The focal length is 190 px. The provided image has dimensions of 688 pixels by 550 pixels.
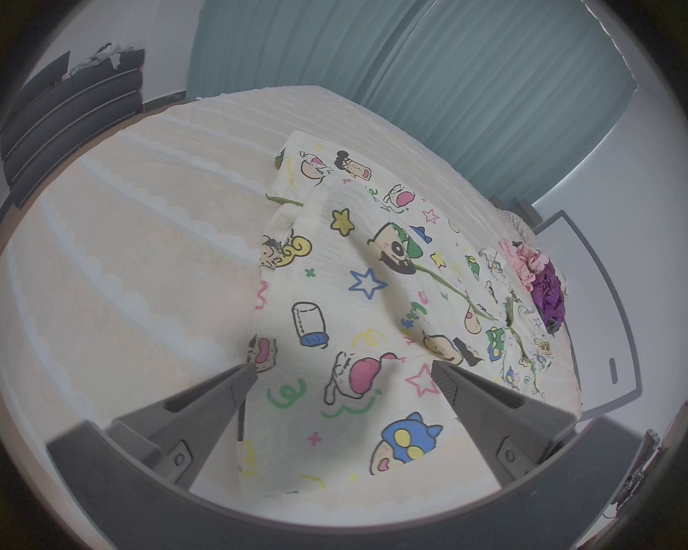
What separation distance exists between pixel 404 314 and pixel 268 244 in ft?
0.389

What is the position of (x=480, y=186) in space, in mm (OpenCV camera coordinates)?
(1214, -793, 1322)

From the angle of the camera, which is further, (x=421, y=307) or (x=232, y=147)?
(x=232, y=147)

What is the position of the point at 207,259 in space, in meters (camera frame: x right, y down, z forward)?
(-0.098, -0.011, 0.116)

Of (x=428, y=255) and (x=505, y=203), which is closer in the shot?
(x=428, y=255)

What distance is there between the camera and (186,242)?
0.114 meters

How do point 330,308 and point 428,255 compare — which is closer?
point 330,308

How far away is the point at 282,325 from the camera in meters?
0.113

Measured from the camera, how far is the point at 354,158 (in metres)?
0.260

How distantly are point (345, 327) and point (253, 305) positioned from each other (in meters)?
0.065

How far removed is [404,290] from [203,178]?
0.710 feet

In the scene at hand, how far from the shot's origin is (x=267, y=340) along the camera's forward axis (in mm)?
105

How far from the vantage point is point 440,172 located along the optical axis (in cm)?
64.6

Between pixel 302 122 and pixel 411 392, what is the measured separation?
0.482 metres

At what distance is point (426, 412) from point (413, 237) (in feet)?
0.599

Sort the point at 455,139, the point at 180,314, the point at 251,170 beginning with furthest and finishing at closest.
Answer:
the point at 455,139
the point at 251,170
the point at 180,314

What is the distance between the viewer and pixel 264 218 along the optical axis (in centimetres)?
15.7

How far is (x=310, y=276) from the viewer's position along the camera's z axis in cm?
13.6

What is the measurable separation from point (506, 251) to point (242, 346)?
76.5 cm

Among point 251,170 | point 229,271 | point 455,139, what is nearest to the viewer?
point 229,271

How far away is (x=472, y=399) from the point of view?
54mm

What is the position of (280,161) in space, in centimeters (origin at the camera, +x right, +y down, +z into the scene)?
(-7.6, -13.7, 19.6)

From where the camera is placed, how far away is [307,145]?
0.789 ft
